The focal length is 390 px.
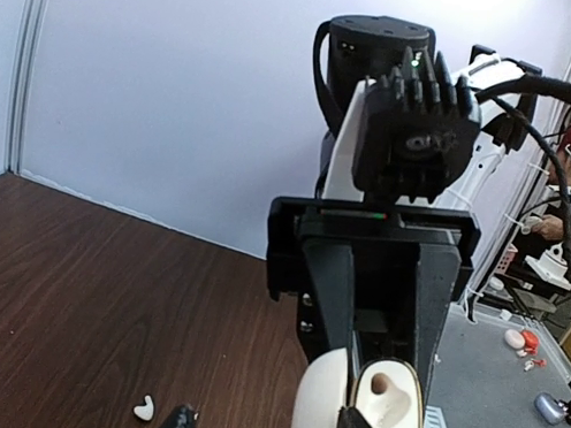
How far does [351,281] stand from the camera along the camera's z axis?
146 millimetres

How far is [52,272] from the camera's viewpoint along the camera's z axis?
1.490ft

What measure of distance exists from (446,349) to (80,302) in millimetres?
567

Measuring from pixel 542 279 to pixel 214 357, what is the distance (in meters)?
1.166

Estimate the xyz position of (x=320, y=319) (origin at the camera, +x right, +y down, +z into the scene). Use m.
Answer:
(0.013, 0.039, 0.140)

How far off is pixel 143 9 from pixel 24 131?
0.364m

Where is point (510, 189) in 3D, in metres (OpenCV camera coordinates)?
(0.440, -0.050, 0.672)

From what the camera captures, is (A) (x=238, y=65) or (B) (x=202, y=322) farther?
(A) (x=238, y=65)

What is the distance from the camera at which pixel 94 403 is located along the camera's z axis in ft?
1.021

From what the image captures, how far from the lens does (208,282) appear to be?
1.855ft

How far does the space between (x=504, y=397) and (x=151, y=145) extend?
0.754 m

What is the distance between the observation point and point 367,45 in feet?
0.617

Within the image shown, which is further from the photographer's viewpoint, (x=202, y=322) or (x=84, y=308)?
(x=202, y=322)

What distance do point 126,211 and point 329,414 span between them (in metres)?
0.709

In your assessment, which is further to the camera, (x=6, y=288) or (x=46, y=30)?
(x=46, y=30)

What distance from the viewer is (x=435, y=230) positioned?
0.161 metres

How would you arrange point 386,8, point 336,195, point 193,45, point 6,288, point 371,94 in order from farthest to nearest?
point 193,45 → point 386,8 → point 6,288 → point 336,195 → point 371,94

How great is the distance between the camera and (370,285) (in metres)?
0.175

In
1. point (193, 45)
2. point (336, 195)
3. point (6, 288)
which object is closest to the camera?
point (336, 195)

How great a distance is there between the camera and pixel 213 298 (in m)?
0.534

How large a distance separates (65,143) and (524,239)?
1.331 m

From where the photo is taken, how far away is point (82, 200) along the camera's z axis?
652 millimetres

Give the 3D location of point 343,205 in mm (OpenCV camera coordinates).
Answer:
(26, -4, 173)
